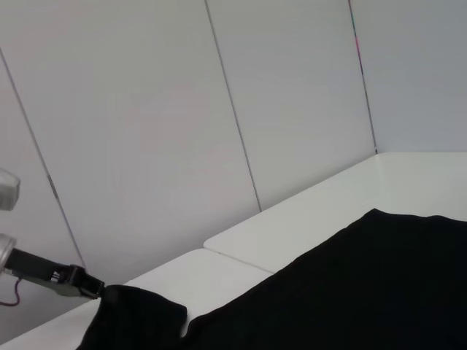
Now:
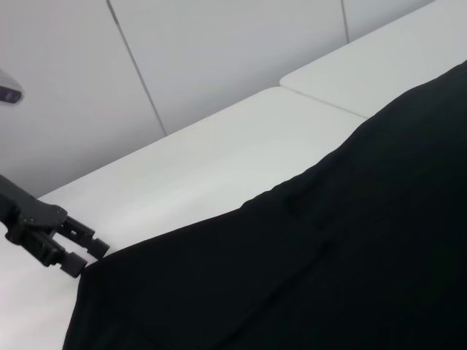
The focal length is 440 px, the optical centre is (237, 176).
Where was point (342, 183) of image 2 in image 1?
[253, 331]
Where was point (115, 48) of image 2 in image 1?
[53, 218]
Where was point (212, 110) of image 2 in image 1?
[141, 272]
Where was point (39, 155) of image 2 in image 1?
out of view
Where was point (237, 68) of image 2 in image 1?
[165, 233]
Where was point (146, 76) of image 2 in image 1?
[79, 242]
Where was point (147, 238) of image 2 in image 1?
out of view
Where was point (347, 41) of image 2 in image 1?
[260, 209]
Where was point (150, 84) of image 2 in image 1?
[83, 249]
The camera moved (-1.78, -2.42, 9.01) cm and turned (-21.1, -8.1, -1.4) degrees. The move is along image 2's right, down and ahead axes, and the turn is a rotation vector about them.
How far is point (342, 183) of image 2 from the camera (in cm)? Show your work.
Match in image 1: (253, 331)
Lens distortion: small
Without the rotation = (253, 331) rotated by (21.1, 8.1, 1.4) degrees = (312, 165)
Disparity in x = 312 − 342 = -30 px
Pixels from centre = 312 − 237 = 75 px
Depth = (focal length × move right − pixels from centre × move ahead) ÷ disparity = (440 × (-1.78) − 75 × 9.01) ÷ (-30) = (-783.2 − 675.75) ÷ (-30) = -1458.95 ÷ (-30) = 48.6 cm
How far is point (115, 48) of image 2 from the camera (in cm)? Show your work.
Match in image 1: (53, 218)
Lens distortion: small
Without the rotation = (53, 218) rotated by (21.1, 8.1, 1.4) degrees = (119, 51)
Disparity in x = 119 − 115 = 4 px, too small to triangulate
Depth by eye ≈ 70.8 cm
